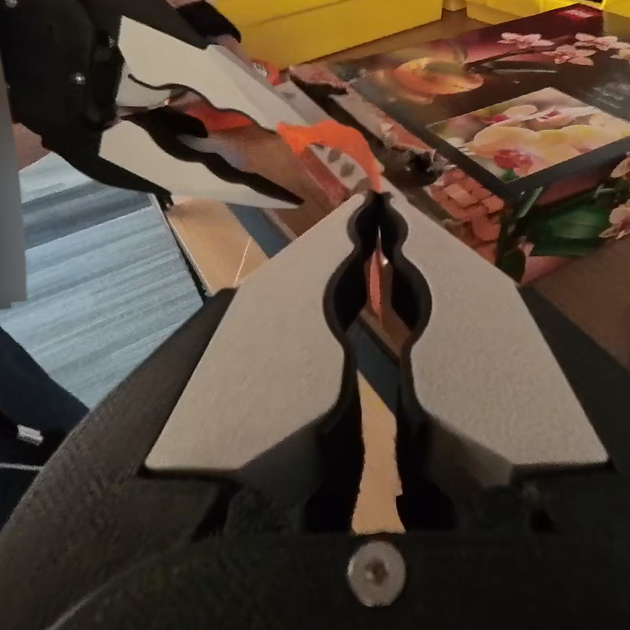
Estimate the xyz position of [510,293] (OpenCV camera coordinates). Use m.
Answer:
(0.038, -0.004, 0.090)

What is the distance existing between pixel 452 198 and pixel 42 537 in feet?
0.542

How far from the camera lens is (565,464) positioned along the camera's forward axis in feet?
0.211

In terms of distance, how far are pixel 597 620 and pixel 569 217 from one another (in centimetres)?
19.9

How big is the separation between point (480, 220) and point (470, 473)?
0.137 m

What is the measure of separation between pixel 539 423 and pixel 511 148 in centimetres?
17.5

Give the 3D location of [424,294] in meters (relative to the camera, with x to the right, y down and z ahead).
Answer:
(0.022, -0.004, 0.093)

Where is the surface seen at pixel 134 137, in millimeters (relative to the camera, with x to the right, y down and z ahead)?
(-84, -86, 236)

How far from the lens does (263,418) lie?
0.249 feet

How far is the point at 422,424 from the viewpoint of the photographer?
0.238 feet

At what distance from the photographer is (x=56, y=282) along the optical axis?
2194 mm

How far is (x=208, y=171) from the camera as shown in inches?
9.18

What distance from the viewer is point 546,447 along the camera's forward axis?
0.066 m

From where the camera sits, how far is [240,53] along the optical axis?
24.3 centimetres

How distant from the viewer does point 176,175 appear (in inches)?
9.43

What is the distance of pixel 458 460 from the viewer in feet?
0.229
